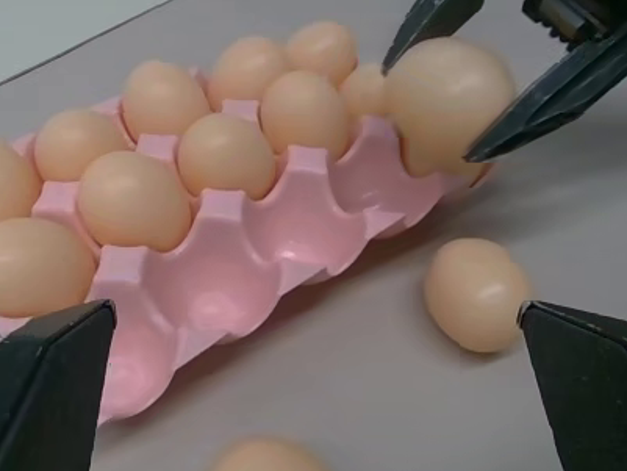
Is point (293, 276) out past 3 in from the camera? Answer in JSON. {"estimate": true}
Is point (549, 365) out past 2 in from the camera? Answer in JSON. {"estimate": true}
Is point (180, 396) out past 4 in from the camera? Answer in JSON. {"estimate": true}
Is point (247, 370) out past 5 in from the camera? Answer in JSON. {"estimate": true}
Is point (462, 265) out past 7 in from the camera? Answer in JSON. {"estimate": true}
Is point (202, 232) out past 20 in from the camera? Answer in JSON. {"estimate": false}
